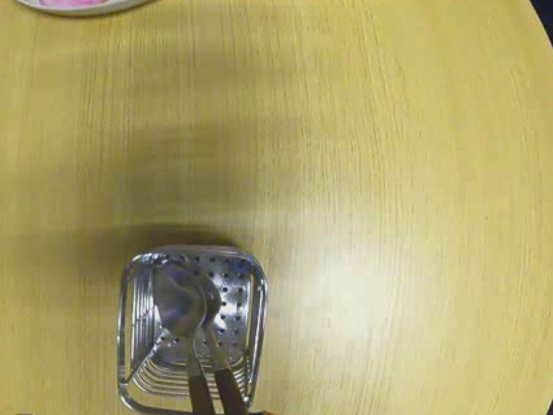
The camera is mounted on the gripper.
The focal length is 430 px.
Give the depth of the bench seen at (368, 167) relative to the camera. Answer in a sentence.

By my estimate, the bench seen at (368, 167) is 315 millimeters from the camera.

Could you tell me how far apart the spot at (367, 17) and the bench seen at (368, 167) really are? Answer in a sentence.

In the real scene, the spot at (367, 17) and the bench seen at (368, 167) are separated by 150 millimeters, point to point.

how far between the spot at (367, 156) and the spot at (283, 126)
Answer in a sentence.

The distance separating the spot at (367, 156) and the spot at (283, 126) is roughly 67 millimeters.

How much distance separates the camera from the spot at (341, 245)? Answer in a sentence.

The spot at (341, 245) lies at roughly 310 millimeters from the camera.

